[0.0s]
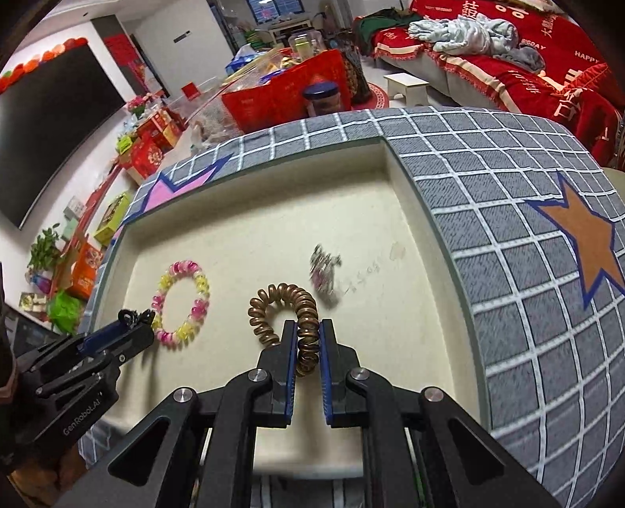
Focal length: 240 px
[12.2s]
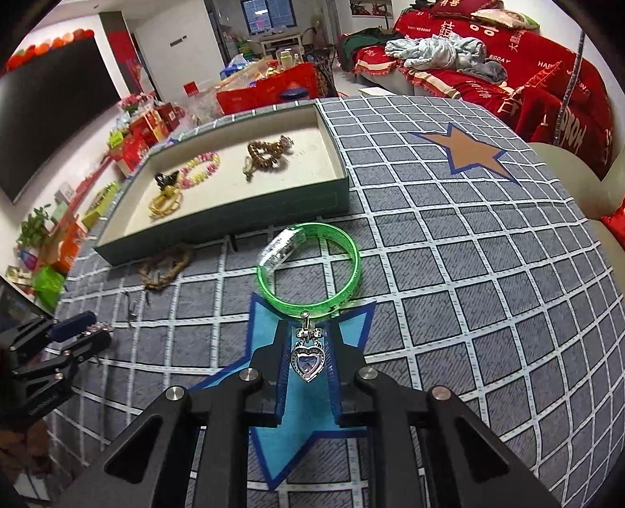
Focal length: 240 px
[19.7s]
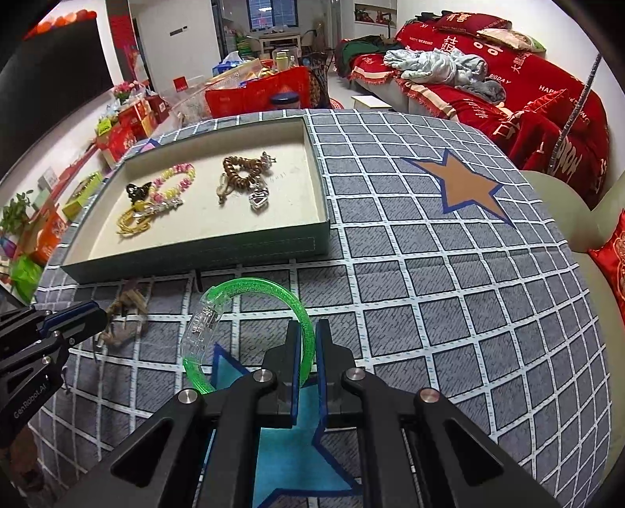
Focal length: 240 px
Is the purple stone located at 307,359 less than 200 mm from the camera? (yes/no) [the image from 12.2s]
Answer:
Yes.
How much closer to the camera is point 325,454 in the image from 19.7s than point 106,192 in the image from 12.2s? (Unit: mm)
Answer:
1187
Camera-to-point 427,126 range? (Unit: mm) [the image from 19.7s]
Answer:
359
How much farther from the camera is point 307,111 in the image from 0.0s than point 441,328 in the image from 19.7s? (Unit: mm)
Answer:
401
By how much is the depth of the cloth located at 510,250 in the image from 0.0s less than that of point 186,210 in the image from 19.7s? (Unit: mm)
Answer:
99
